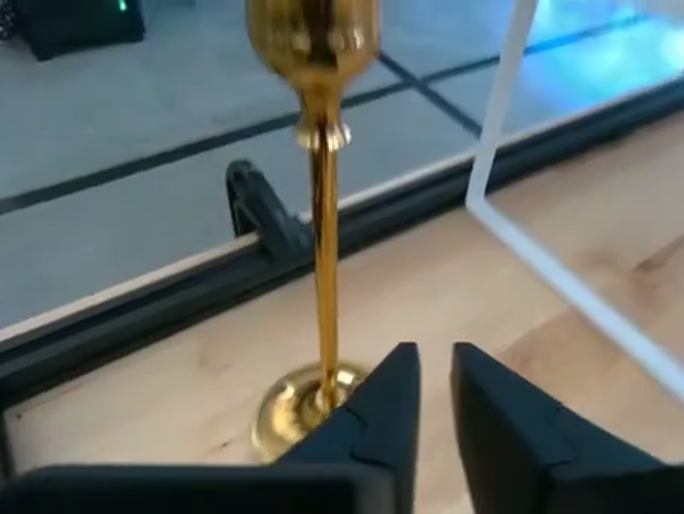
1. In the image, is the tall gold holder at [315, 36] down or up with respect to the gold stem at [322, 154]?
up
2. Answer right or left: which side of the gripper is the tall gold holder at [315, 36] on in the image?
left
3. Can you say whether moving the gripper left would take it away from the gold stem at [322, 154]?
no
